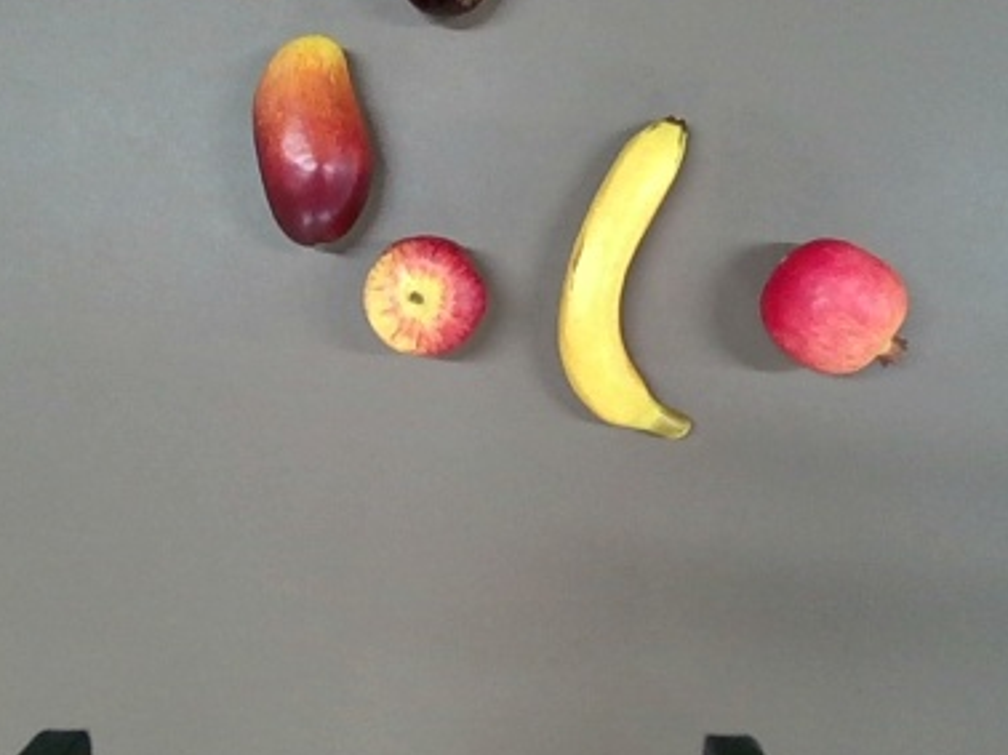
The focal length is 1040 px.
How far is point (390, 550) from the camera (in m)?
0.672
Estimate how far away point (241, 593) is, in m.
0.682
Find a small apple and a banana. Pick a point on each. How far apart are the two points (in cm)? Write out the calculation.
Small apple: pixel (428, 294), depth ≈ 58.9 cm
Banana: pixel (633, 188), depth ≈ 59.9 cm
Offset across the image ≈ 13.4 cm
Depth offset = 59.9 - 58.9 = 1.0 cm
Distance = √(offset across the image² + depth offset²) = √(13.4² + 1.0²) = 13.4 cm
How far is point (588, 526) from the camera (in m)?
0.661
